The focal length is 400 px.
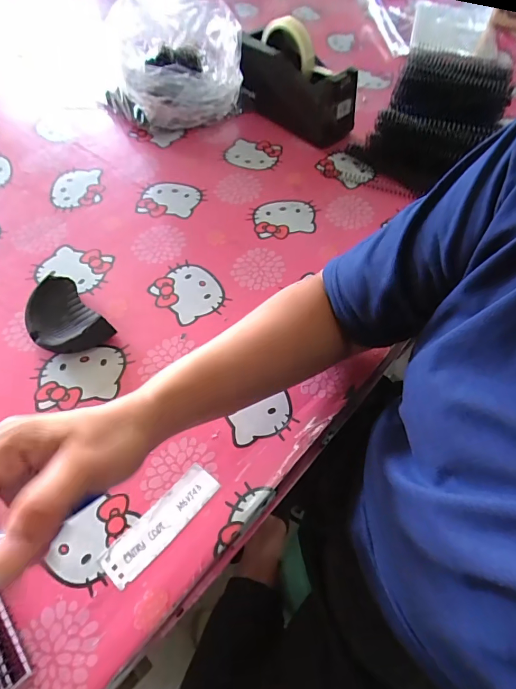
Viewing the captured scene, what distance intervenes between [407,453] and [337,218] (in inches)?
13.51

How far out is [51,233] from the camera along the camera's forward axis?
508mm

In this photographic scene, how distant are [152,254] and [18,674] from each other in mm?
407

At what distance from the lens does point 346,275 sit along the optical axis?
33.0cm

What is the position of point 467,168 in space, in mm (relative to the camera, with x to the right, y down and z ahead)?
(137, -115, 262)

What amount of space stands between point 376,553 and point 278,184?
0.471 meters

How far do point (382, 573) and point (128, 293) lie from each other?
375 mm

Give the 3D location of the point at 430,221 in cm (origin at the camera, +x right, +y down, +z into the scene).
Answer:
(11.6, -8.3, 27.0)

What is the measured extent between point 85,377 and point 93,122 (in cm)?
47.4

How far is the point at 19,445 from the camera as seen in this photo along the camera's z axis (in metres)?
0.194

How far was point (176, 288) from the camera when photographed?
468 millimetres

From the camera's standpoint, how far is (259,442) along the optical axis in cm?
37.6

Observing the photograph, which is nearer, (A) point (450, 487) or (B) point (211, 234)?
(A) point (450, 487)

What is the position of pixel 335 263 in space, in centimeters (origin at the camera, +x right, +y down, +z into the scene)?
(6.7, -7.0, 34.8)

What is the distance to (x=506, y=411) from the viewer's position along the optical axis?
210 millimetres

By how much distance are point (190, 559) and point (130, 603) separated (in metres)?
0.052

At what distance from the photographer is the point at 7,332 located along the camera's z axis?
0.432 meters

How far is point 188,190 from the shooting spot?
0.557 m

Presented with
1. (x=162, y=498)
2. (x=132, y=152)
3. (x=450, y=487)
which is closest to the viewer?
(x=450, y=487)

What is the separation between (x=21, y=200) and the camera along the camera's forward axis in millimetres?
540

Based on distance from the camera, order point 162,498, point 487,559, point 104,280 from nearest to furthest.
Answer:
1. point 487,559
2. point 162,498
3. point 104,280

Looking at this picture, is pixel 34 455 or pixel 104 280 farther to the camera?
pixel 104 280

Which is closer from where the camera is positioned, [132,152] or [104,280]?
[104,280]
